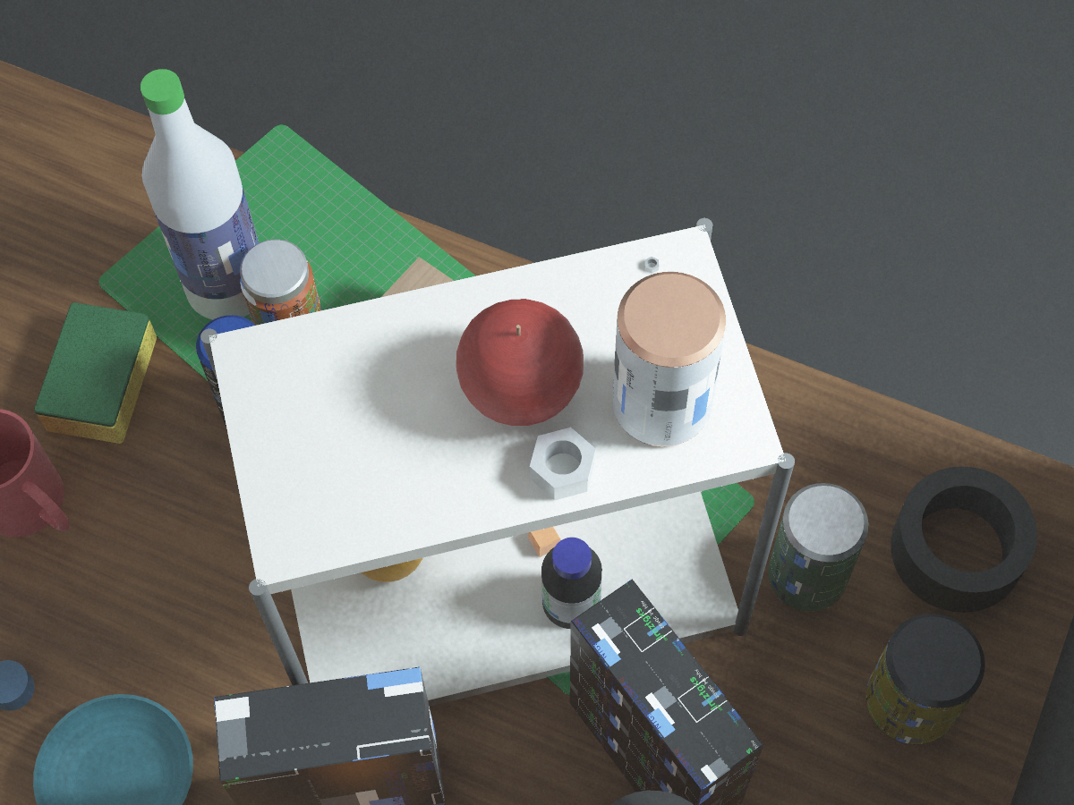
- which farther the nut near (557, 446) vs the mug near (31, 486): the mug
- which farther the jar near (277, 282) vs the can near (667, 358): the jar
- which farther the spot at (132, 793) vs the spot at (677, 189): the spot at (677, 189)
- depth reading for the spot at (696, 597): 147 centimeters
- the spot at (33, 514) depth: 150 centimeters
